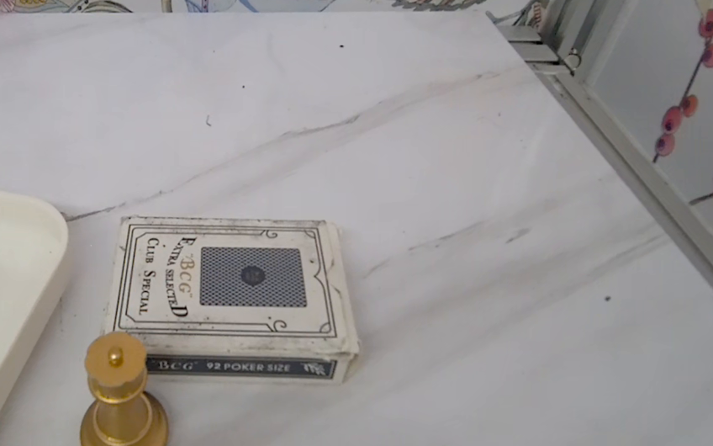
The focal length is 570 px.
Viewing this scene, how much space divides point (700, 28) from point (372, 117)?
8.68 inches

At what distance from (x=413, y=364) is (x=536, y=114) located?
8.04 inches

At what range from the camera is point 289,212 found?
27.9cm

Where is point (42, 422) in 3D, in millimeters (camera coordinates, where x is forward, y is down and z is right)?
(171, 64, -107)

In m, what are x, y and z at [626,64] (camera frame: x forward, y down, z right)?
(0.489, -0.107, 0.185)

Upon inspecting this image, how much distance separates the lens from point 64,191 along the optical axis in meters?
0.257

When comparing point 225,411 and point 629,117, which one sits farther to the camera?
point 629,117

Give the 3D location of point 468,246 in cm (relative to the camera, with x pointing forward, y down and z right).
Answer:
(28.4, 1.1, 4.7)

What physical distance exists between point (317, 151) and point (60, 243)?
152 mm

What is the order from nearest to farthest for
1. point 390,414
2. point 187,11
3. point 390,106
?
point 390,414
point 390,106
point 187,11

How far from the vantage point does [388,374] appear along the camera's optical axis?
0.222 m

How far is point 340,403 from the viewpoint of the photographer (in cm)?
20.8

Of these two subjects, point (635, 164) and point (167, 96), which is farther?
point (635, 164)

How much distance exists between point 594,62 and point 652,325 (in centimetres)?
28.9

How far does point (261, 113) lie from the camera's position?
33.6 cm

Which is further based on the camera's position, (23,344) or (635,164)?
(635,164)

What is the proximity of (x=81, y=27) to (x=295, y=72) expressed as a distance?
0.534 ft

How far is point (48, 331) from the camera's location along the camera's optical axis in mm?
196

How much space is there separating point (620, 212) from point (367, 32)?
20.1cm

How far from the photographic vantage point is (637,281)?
28.9 cm

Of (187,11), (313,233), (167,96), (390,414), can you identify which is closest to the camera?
(390,414)

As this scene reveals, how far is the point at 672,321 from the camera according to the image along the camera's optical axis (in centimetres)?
27.5

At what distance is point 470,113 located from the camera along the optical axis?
0.371 meters
